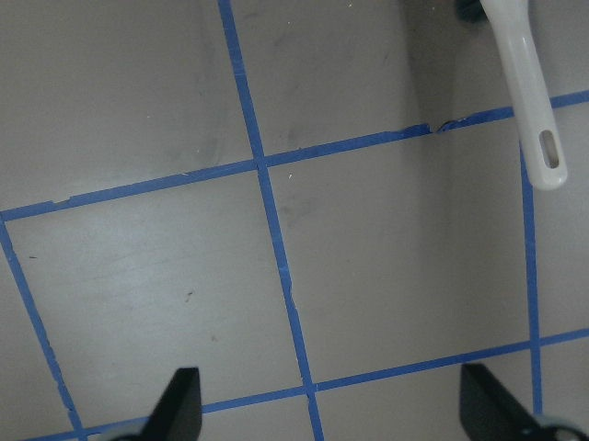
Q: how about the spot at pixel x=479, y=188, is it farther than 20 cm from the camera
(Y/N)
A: Y
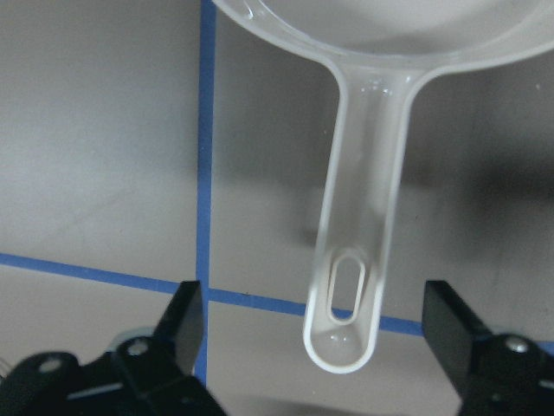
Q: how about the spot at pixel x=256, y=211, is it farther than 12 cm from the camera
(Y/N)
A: Y
